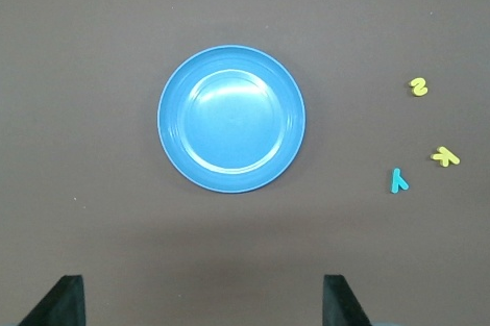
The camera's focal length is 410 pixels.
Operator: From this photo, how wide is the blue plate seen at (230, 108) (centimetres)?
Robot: 20 centimetres
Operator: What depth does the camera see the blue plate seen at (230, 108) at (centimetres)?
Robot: 56 centimetres
